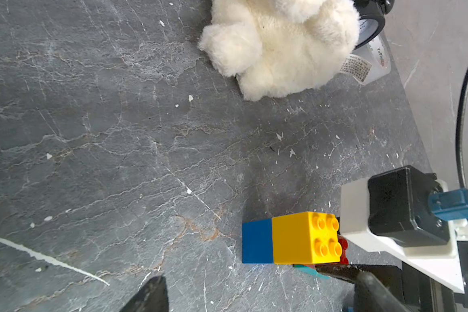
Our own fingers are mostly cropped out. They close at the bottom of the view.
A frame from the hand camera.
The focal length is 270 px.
Say whether I should move up or down, in my camera's view, to point at the sewn tag at (356, 68). Shift up.
What lateral offset separates the sewn tag at (356, 68) from the gripper's fingertips? Something like 4 inches to the right.
How far does the TCP still need to travel forward to reach the level of the sewn tag at (356, 68)? 9 inches more.
